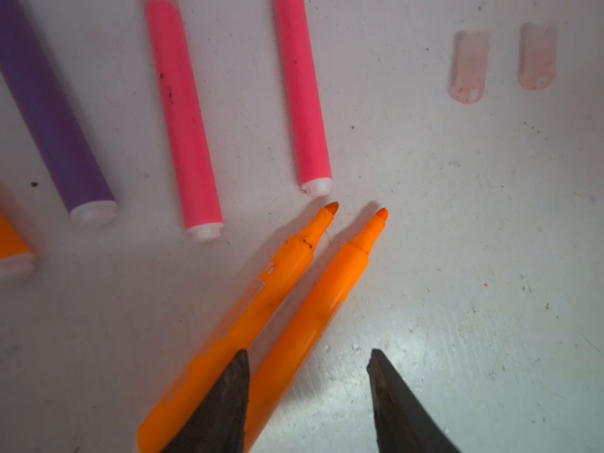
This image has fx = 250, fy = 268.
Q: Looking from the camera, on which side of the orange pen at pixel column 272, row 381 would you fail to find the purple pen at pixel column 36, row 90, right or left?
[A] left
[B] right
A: [B]
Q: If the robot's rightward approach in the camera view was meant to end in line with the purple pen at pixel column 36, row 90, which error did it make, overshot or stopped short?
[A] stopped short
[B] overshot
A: [B]
